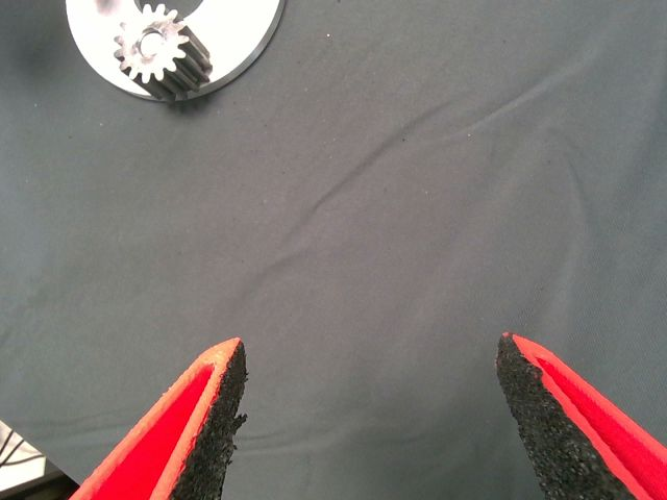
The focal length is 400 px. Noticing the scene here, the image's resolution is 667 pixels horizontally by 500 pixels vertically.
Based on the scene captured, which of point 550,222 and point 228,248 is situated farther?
point 228,248

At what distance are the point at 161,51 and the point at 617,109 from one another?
0.770ft

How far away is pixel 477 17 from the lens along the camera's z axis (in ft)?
0.706

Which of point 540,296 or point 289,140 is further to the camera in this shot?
point 289,140

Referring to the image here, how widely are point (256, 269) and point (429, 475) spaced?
143 millimetres

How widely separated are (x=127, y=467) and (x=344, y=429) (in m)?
0.167

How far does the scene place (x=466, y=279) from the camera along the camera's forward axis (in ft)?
0.690

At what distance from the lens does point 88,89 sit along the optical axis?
0.801 ft

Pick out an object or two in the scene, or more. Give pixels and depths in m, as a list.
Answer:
- disc (245, 43): 0.225 m

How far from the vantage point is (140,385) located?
23.1 cm

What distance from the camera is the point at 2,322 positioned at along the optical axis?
24.4cm

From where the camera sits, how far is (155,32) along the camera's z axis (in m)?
0.200

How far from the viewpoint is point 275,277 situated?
223 millimetres

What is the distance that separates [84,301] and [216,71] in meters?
0.155

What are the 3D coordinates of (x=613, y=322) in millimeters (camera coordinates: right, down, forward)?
(139, 33, 200)

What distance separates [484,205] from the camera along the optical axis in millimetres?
211

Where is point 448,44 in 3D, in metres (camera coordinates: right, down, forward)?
(0.060, -0.116, 0.217)
